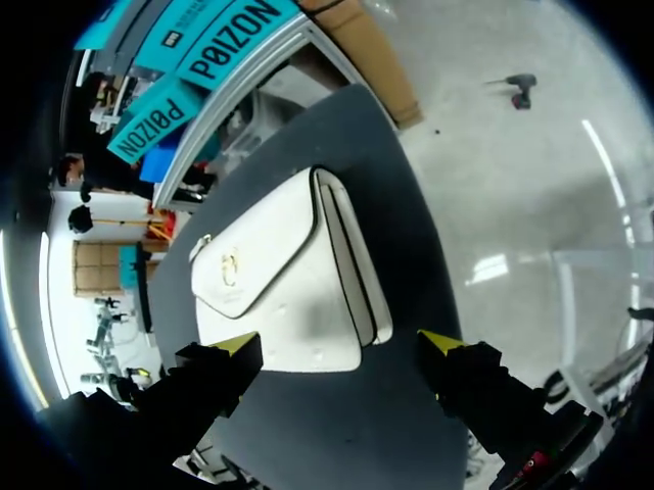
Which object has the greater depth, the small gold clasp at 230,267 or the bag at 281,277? The small gold clasp, it's more distant.
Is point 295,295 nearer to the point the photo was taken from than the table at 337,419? Yes
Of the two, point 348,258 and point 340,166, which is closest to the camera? Point 348,258 is closer to the camera.
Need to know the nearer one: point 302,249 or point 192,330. I'd say point 302,249.
